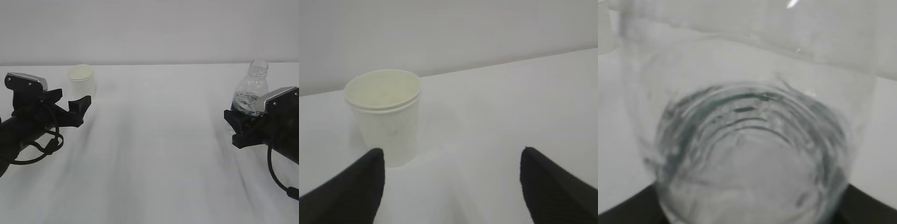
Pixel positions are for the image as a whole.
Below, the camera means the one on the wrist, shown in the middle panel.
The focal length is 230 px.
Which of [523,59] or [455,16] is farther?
[523,59]

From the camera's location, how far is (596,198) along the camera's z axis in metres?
0.073

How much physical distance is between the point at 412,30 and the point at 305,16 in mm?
156

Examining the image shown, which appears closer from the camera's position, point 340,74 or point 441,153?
point 441,153

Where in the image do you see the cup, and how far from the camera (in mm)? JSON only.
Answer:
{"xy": [385, 117], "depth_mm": 201}

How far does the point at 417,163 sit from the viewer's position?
10.01 inches

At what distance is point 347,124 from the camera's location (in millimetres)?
313

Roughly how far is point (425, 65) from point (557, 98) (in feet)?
0.786

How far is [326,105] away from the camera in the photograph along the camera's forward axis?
35.0cm

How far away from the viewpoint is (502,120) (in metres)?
0.319

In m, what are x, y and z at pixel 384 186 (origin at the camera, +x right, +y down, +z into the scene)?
(-0.063, 0.082, 0.230)

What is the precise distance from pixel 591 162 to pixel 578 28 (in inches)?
14.76

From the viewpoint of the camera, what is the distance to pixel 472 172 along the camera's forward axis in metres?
0.244

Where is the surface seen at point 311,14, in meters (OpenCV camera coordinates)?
(-0.196, -0.127, 0.331)

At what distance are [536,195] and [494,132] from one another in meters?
0.199

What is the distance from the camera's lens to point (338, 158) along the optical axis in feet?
0.856

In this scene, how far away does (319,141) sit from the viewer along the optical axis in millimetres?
284

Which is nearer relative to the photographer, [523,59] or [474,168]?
[474,168]
